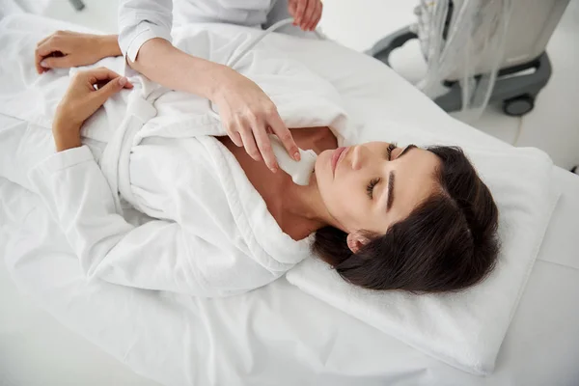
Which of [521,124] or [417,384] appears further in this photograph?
[521,124]

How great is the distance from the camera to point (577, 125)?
142 cm

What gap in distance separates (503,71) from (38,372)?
1547 millimetres

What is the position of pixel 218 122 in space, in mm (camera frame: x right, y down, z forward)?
(-152, -152, 852)

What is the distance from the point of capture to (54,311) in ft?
2.68

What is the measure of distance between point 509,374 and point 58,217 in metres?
0.95

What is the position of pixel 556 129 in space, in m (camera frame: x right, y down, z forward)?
(0.94, -0.22, 1.41)

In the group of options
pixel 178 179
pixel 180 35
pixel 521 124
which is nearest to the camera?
pixel 178 179

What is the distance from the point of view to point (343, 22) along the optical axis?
181 centimetres

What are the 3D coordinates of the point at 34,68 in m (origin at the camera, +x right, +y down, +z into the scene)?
(-0.70, -0.34, 1.09)

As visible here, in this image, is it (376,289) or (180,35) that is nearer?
(376,289)

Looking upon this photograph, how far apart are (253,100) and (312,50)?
485mm

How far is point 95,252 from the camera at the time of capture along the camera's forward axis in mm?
817

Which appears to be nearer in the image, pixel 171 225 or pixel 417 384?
pixel 417 384

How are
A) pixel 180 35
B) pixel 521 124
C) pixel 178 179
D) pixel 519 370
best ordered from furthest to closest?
pixel 521 124
pixel 180 35
pixel 178 179
pixel 519 370

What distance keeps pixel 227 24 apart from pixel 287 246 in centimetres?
68

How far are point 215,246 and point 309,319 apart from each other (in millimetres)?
233

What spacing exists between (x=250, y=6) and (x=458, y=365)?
0.95m

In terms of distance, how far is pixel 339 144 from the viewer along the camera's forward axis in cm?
96

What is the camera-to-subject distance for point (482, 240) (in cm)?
71

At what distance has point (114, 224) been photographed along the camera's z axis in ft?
2.80

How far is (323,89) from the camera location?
37.8 inches

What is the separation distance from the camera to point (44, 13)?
153 centimetres
